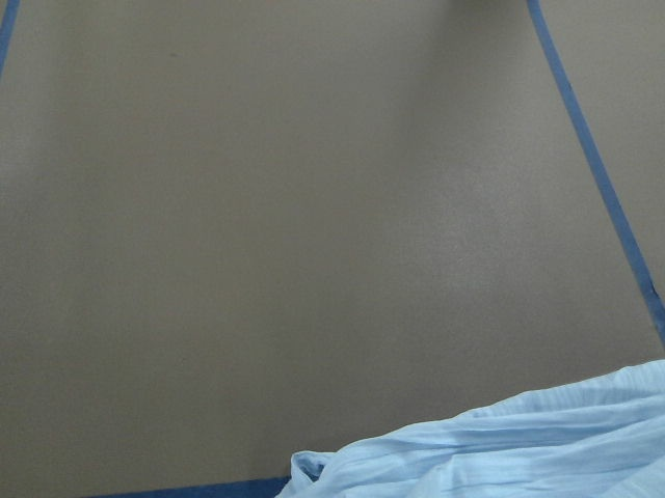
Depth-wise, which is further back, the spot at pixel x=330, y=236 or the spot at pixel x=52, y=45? spot at pixel x=52, y=45
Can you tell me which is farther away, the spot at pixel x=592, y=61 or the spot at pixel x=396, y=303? spot at pixel x=592, y=61
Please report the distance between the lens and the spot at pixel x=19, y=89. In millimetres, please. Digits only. 325
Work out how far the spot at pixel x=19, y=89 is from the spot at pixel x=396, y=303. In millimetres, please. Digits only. 289
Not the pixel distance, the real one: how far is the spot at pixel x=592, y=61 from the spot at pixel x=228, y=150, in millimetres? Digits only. 277
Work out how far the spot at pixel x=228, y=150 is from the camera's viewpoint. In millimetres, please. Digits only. 311
